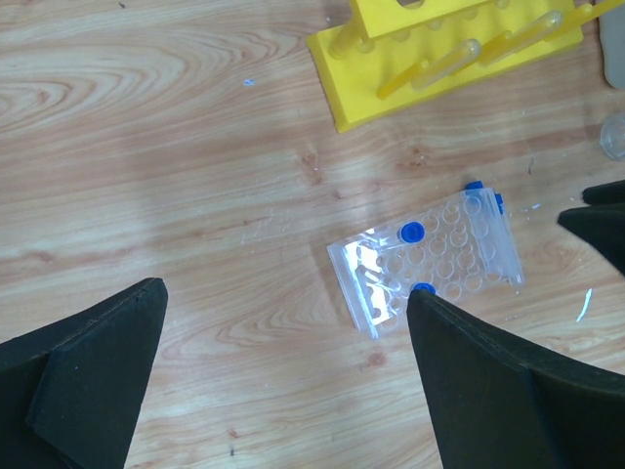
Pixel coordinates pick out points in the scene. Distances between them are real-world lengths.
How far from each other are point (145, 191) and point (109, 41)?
11.1cm

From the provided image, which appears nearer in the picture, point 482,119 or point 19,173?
point 19,173

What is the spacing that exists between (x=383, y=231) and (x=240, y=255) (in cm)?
11.8

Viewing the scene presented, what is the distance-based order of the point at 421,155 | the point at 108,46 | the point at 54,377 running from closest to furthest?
the point at 54,377 < the point at 108,46 < the point at 421,155

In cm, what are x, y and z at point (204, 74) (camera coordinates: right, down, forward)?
(-8.2, -12.1, 31.4)

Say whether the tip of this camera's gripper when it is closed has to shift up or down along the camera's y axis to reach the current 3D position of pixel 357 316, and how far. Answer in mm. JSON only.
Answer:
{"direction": "down", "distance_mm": 45}

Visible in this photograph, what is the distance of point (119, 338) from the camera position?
107 millimetres

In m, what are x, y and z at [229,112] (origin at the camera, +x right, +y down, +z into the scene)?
(-0.064, -0.093, 0.320)

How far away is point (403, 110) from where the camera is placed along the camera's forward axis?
355mm

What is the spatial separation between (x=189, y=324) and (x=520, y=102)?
0.338m

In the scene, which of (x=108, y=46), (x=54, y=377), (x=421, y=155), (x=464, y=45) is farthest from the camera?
(x=421, y=155)

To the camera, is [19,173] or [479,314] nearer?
[19,173]

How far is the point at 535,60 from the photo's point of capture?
1.238ft

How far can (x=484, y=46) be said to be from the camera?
0.338 meters

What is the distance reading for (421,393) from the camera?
367 mm

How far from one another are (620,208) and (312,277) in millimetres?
210

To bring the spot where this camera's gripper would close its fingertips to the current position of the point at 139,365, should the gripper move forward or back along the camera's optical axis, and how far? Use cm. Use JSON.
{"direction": "back", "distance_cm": 2.7}

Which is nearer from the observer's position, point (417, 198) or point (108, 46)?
point (108, 46)

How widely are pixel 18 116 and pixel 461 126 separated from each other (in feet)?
1.132

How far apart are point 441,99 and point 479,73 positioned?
0.034 m

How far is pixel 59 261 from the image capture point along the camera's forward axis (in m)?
0.294

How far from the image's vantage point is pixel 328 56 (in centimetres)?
32.3

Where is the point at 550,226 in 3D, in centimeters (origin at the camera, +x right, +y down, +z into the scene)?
(21.4, -0.7, 39.2)

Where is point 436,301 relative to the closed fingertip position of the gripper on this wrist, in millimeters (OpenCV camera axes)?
(46, 0, -22)

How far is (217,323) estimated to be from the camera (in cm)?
32.3

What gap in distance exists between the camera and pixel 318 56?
12.84 inches

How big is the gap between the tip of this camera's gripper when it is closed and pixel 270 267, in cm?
18.5
